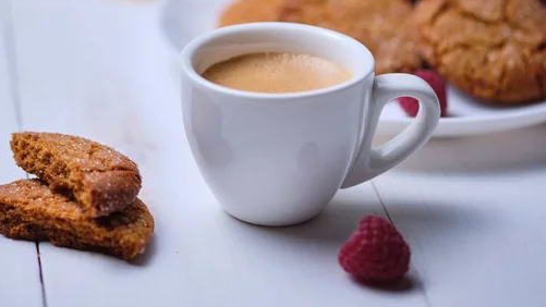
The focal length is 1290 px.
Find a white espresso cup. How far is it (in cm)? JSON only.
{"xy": [292, 125], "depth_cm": 40.2}
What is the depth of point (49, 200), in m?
0.421
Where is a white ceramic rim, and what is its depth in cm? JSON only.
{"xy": [279, 28], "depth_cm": 43.8}
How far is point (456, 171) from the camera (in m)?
0.468
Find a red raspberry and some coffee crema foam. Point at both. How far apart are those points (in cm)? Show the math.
Red raspberry: at (375, 253), depth ≈ 39.5 cm
Coffee crema foam: at (277, 73), depth ≈ 42.6 cm
Gap across the image ≈ 6.2 cm
Depth gap = 42.6 - 39.5 = 3.1 cm
Distance = sqrt(gap across the image^2 + depth gap^2) = sqrt(6.2^2 + 3.1^2) = 6.9 cm
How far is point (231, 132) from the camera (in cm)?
40.7
